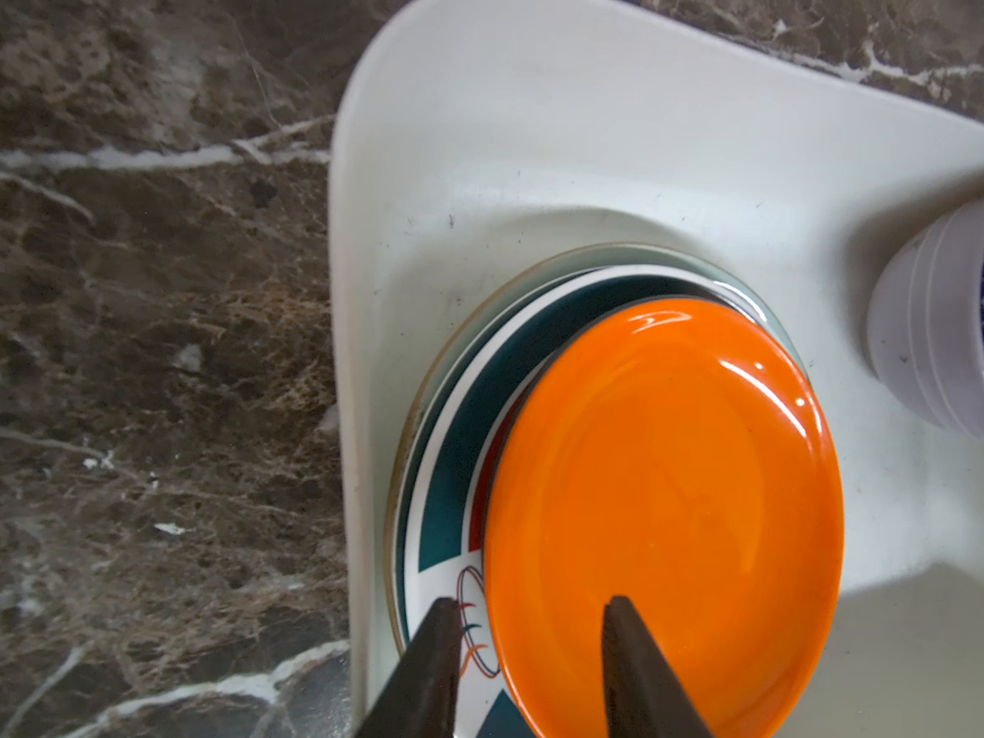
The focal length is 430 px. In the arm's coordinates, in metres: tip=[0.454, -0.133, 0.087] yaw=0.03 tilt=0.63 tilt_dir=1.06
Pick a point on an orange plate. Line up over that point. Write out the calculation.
Orange plate: at (670, 514)
Going straight down, the gripper lands at: (493, 580)
Offset right in the picture: about 0.072 m
Offset up in the picture: about 0.008 m
Picture right, in the arm's axes = (cos(yaw), sin(yaw)) = (cos(0.03), sin(0.03)) = (1.000, 0.030)
Picture up, in the arm's axes = (-sin(yaw), cos(yaw)) = (-0.030, 1.000)
Move = offset right * picture right + offset up * picture up = 0.072 * (1.000, 0.030) + 0.008 * (-0.030, 1.000) = (0.072, 0.010) m
Target = tip + move = (0.454, -0.133) + (0.072, 0.010) = (0.526, -0.123) m
Distance to move = sqrt(0.072^2 + 0.010^2) = 0.073 m
Lined up to begin with (within 0.02 m)? 0.073 >= 0.02, so no
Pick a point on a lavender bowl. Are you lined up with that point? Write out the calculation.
Lavender bowl: at (920, 330)
Going straight down, the gripper lands at: (493, 580)
Offset right in the picture: about 0.199 m
Offset up in the picture: about 0.078 m
Picture right, in the arm's axes = (cos(yaw), sin(yaw)) = (cos(0.03), sin(0.03)) = (1.000, 0.030)
Picture up, in the arm's axes = (-sin(yaw), cos(yaw)) = (-0.030, 1.000)
Move = offset right * picture right + offset up * picture up = 0.199 * (1.000, 0.030) + 0.078 * (-0.030, 1.000) = (0.197, 0.084) m
Target = tip + move = (0.454, -0.133) + (0.197, 0.084) = (0.651, -0.049) m
Distance to move = sqrt(0.197^2 + 0.084^2) = 0.214 m
Lined up (within 0.02 m)? 0.214 >= 0.02, so no
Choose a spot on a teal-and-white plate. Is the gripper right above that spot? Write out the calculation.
Teal-and-white plate: at (455, 473)
Going straight down, the gripper lands at: (493, 580)
Offset right in the picture: about -0.008 m
Offset up in the picture: about 0.026 m
Picture right, in the arm's axes = (cos(yaw), sin(yaw)) = (cos(0.03), sin(0.03)) = (1.000, 0.030)
Picture up, in the arm's axes = (-sin(yaw), cos(yaw)) = (-0.030, 1.000)
Move = offset right * picture right + offset up * picture up = -0.008 * (1.000, 0.030) + 0.026 * (-0.030, 1.000) = (-0.009, 0.026) m
Target = tip + move = (0.454, -0.133) + (-0.009, 0.026) = (0.445, -0.107) m
Distance to move = sqrt((-0.009)^2 + 0.026^2) = 0.028 m
Lined up (within 0.02 m)? 0.028 >= 0.02, so no
